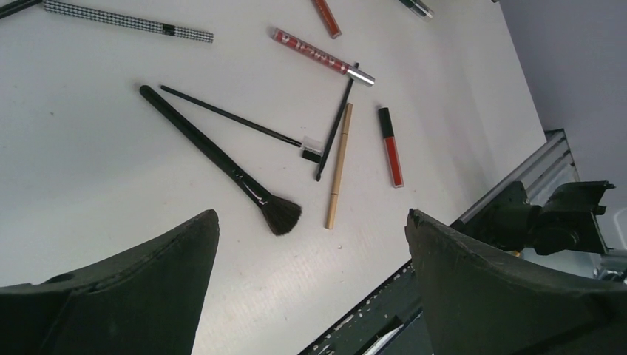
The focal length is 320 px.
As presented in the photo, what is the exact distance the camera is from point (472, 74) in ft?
1.71

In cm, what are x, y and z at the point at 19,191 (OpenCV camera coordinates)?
(-22.2, 0.9, 23.6)

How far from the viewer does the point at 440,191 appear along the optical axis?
1.502ft

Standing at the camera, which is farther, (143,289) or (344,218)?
(344,218)

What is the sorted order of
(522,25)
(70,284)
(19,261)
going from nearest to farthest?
(70,284) < (19,261) < (522,25)

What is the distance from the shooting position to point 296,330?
13.07 inches

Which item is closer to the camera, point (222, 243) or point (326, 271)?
point (222, 243)

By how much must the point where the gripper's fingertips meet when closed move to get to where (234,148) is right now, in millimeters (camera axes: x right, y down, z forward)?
(-80, -48, 169)

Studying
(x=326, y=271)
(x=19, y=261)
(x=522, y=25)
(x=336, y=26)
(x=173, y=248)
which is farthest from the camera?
(x=522, y=25)

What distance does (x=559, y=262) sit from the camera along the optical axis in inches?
23.49

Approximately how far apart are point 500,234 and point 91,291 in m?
0.52

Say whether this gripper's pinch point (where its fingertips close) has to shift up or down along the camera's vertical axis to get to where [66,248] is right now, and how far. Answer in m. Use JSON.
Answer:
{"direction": "down", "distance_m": 0.037}

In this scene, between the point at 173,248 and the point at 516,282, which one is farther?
the point at 173,248

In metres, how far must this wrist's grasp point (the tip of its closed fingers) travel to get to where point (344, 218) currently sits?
0.23

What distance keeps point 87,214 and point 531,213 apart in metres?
0.51

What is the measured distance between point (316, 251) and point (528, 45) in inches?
24.24

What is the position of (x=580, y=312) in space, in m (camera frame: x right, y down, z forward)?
(0.043, 0.022, 0.051)

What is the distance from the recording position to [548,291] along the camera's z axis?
5.8 cm

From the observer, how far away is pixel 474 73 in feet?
1.72

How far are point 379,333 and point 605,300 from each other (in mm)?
375

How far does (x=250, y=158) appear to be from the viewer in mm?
325

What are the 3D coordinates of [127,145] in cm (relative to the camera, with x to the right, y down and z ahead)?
(-16.3, -2.9, 27.3)

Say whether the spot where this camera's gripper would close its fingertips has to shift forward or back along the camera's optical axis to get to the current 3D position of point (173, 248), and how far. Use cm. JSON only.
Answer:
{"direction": "back", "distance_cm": 4.8}

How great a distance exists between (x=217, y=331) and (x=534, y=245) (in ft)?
1.34

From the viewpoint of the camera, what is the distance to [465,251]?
0.303 feet

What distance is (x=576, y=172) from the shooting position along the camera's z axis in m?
0.66

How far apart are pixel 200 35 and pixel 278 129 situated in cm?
11.7
